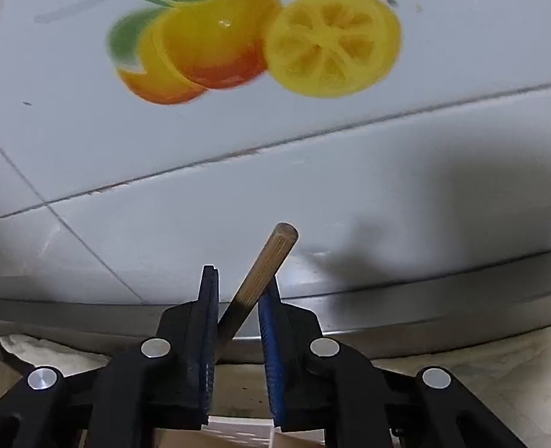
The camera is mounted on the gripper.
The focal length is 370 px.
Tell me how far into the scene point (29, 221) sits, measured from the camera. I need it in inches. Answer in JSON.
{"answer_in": 8.0}
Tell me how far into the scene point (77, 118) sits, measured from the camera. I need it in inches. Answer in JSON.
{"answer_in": 5.4}
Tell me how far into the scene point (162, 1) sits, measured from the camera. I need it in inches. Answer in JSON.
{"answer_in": 3.9}
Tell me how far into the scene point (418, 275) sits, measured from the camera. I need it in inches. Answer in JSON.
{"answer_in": 7.8}
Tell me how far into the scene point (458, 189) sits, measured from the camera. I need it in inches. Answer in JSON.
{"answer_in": 5.9}
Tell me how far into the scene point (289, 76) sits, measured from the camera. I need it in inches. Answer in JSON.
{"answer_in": 4.6}
